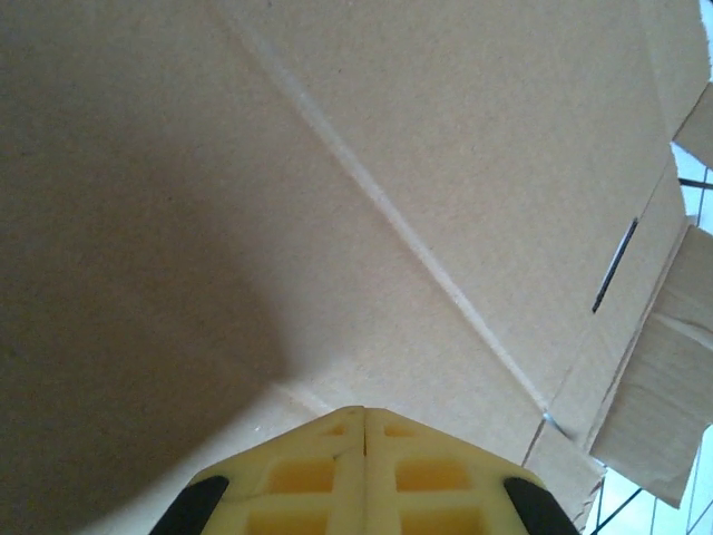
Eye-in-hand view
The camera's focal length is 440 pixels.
As far as I can tell, pixel (592,231) is 0.197 m from the camera.
With pixel (490,249) set to zero depth, pixel (689,171) sits at 0.110 m.
For pixel (469,91) versus pixel (90,28), closer to the camera is pixel (90,28).
Pixel (187,289) is at a depth of 0.091 m.
From the lens, pixel (218,215) is about 0.093 m away.
The segment joining pixel (218,215) and pixel (90,28) has a length of 0.039 m.
